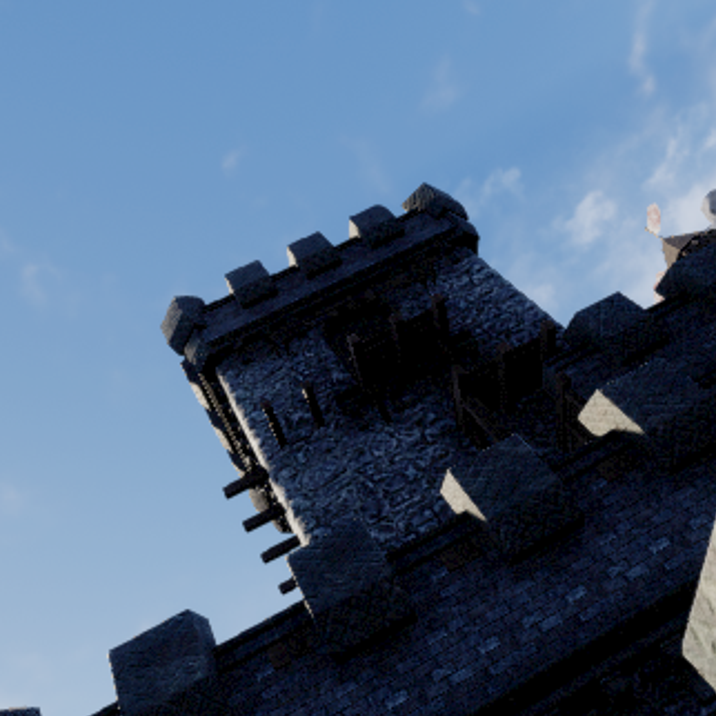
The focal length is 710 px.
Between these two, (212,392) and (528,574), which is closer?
(528,574)

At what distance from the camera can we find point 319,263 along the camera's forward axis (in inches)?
992

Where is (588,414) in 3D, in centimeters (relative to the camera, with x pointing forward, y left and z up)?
(1299, -419, -106)

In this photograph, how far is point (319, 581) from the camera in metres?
10.7

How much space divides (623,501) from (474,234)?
15899mm

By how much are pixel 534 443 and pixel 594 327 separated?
135 inches

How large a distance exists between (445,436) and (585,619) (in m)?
9.61

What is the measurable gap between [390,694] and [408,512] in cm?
822

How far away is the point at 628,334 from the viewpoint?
55.8 ft

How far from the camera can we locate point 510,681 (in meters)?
9.55

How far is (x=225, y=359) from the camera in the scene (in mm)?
23735

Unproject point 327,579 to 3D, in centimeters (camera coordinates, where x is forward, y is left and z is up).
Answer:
(1066, 46, -338)

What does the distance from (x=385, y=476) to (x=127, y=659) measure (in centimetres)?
954

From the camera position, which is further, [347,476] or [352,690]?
[347,476]

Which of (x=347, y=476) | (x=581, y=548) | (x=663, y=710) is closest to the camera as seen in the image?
(x=663, y=710)

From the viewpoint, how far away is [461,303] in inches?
918

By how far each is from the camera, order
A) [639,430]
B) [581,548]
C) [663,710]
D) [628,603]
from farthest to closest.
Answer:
[639,430] → [581,548] → [628,603] → [663,710]

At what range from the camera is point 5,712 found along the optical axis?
402 inches

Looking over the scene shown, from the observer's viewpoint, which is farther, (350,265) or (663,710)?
(350,265)

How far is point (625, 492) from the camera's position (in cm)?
1132

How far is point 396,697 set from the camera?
9.69m

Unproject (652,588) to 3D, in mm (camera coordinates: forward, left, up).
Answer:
(10101, -4218, -3316)

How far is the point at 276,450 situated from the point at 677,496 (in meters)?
11.8
